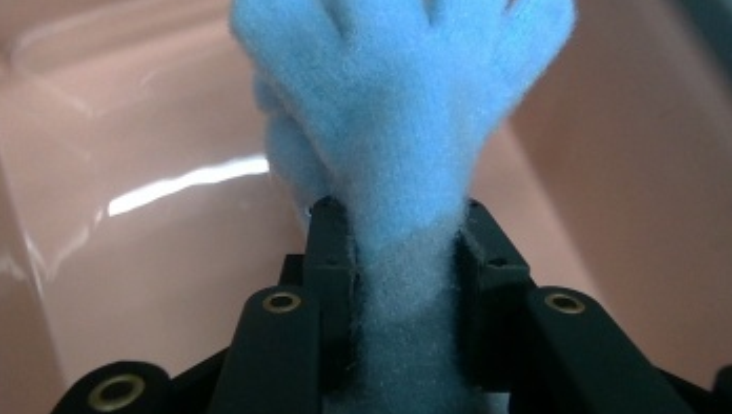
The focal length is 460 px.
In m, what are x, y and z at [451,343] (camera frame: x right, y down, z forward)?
(0.015, 0.023, 0.079)

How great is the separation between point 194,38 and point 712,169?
0.696ft

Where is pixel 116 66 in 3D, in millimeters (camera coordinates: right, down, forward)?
(-99, -56, 177)

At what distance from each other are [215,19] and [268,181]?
0.072 m

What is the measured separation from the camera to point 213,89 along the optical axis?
17.8 centimetres

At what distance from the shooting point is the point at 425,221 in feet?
0.270

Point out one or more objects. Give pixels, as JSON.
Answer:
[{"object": "blue glove", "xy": [398, 108]}]

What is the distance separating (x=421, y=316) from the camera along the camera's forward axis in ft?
0.258

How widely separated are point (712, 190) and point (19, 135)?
0.876 ft

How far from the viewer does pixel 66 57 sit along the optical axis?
6.82 inches

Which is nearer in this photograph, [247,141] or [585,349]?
[585,349]

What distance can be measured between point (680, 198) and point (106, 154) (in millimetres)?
224

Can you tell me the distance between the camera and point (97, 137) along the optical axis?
0.170 m

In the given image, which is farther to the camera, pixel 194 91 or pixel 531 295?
pixel 194 91

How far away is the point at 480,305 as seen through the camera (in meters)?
0.074

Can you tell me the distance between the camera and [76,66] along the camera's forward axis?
0.175 m

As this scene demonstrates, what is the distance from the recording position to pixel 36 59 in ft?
0.564

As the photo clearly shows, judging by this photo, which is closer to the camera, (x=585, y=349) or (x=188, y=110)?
(x=585, y=349)
